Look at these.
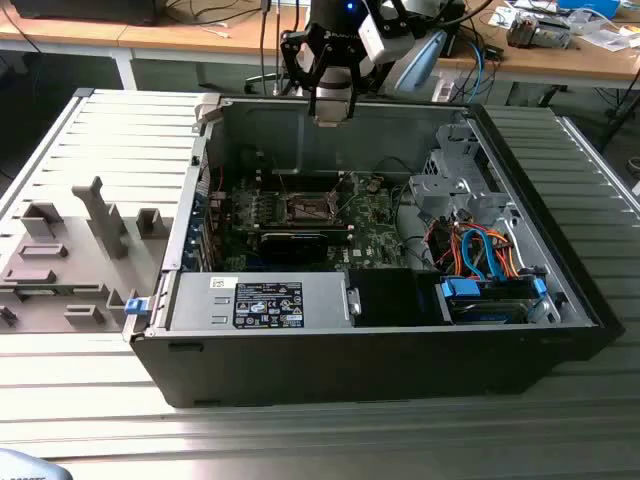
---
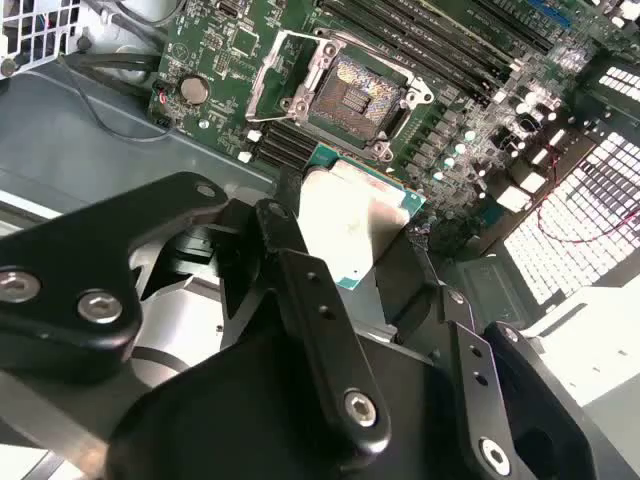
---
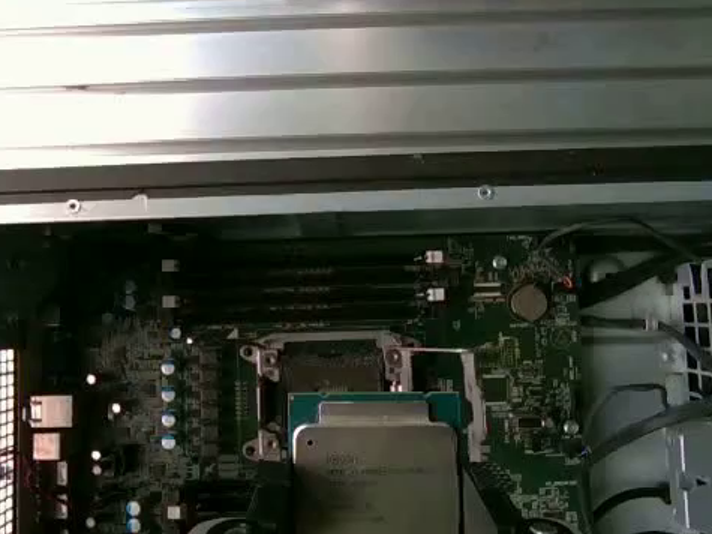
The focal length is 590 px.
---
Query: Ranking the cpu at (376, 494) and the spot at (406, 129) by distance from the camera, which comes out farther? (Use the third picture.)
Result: the spot at (406, 129)
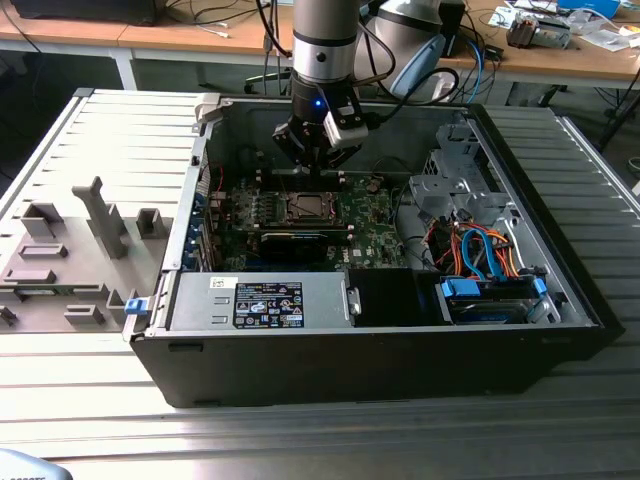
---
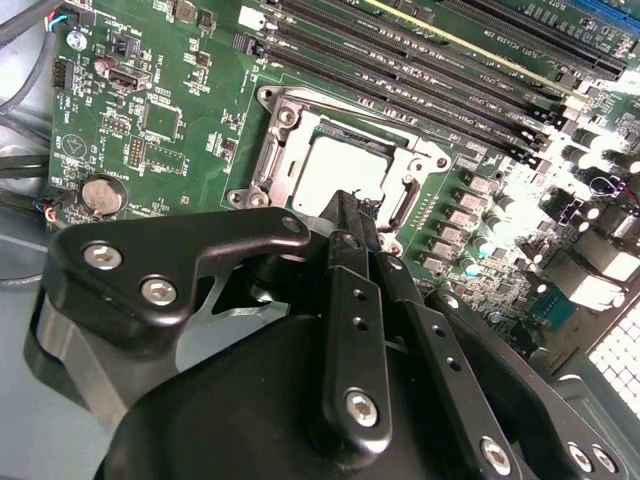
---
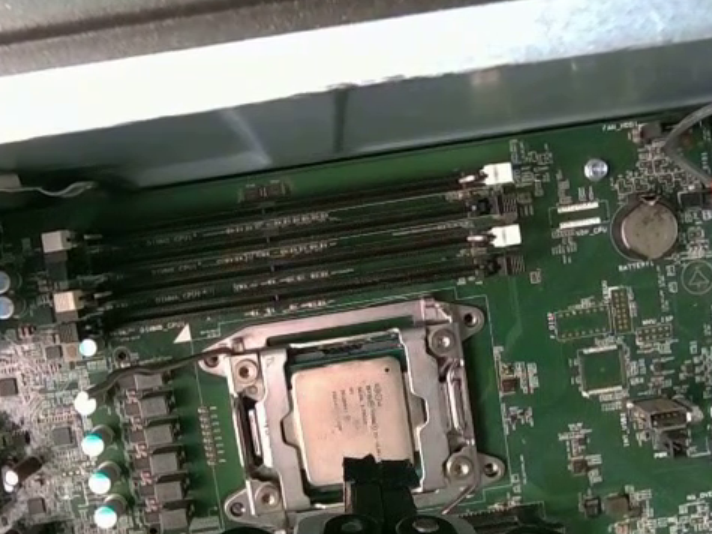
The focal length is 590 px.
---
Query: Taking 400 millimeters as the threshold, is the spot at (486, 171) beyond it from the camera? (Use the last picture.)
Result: nope
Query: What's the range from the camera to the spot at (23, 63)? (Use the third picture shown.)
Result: 365 millimeters
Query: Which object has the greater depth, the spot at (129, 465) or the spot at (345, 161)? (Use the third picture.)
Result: the spot at (129, 465)
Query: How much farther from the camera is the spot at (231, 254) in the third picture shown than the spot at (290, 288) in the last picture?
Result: 135 millimeters
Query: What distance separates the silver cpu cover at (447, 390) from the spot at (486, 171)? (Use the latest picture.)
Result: 77 millimeters
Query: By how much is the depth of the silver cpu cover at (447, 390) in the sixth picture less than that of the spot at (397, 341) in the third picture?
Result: 128 millimeters
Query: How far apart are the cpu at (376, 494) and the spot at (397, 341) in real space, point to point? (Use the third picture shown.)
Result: 187 millimeters
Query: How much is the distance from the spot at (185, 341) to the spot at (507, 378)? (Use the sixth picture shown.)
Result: 117 millimeters
